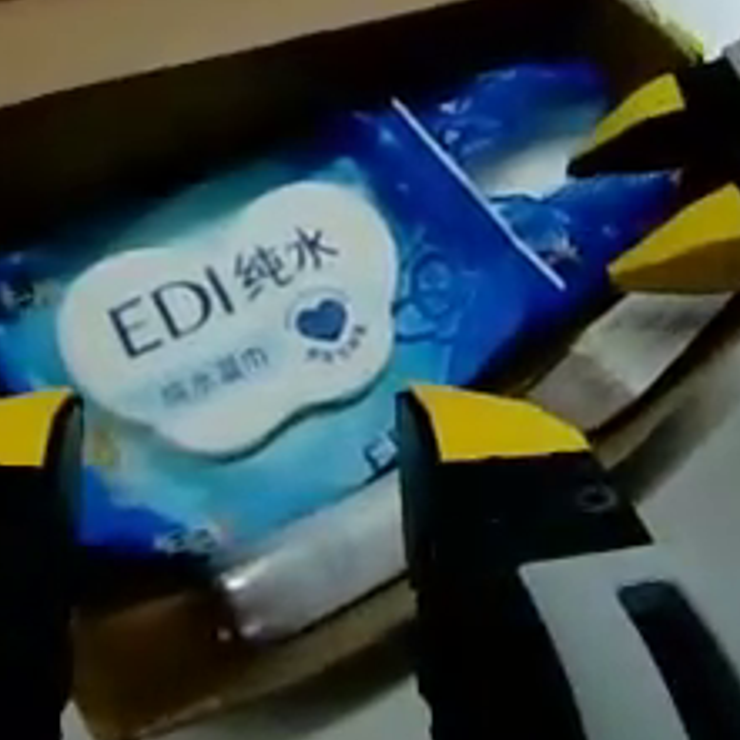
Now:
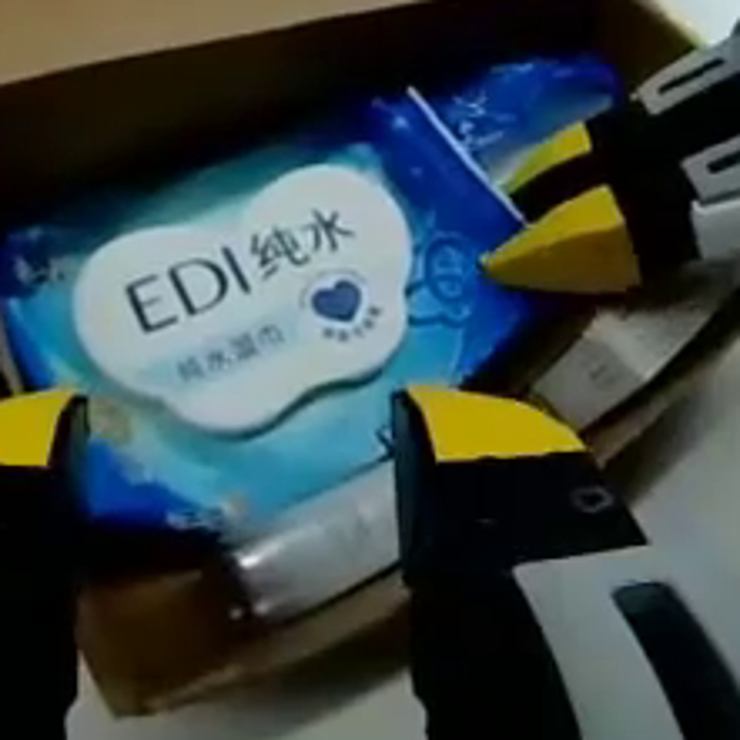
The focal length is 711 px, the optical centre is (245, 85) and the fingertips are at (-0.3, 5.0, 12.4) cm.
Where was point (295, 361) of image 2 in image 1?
[280, 383]
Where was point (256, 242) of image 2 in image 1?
[239, 263]
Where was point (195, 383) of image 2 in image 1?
[180, 407]
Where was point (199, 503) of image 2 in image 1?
[186, 526]
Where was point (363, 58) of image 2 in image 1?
[347, 70]
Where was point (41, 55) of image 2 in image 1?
[20, 80]
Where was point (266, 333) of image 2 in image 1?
[250, 354]
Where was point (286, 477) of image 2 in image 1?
[272, 499]
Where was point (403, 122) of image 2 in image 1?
[388, 135]
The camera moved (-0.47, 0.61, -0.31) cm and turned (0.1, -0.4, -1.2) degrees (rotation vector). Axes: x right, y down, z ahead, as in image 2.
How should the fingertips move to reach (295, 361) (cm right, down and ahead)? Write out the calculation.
Same point in image 1: (280, 383)
Lens distortion: too large to triangulate
Depth ≈ 19.6 cm
Right of the camera ≈ 1.5 cm
Down from the camera ≈ 8.1 cm
From the fingertips = (right, down, depth) - fingertips = (1.5, 8.1, 19.6) - (-0.3, 5.0, 12.4) = (1.8, 3.1, 7.2) cm
Would the fingertips close on that exact spot? no
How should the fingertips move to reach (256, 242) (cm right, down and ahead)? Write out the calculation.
Same point in image 1: (239, 263)
Lens distortion: small
Corrected for the turn = (239, 263) rotated by (-0.1, 0.4, 1.2) degrees = (240, 264)
Shift in y = 264 - 242 = 22 px
Pixels from centre = 264 - 85 = 179 px
Depth = (focal length · move down - pixels from centre · move ahead) / shift = (711 · 0.61 - 179 · (-0.31)) / 22 = (433.71 - (-55.49)) / 22 = 489.2 / 22 = 22.2 cm
Right of the camera = (x - centre x) · depth / focal length = (256 - 245) · 22.2 / 711 = 0.3 cm
Down from the camera = (y - centre y) · depth / focal length = (242 - 85) · 22.2 / 711 = 4.9 cm
From the fingertips = (right, down, depth) - fingertips = (0.3, 4.9, 22.2) - (-0.3, 5.0, 12.4) = (0.6, -0.1, 9.8) cm
Would the fingertips close on that exact spot? no
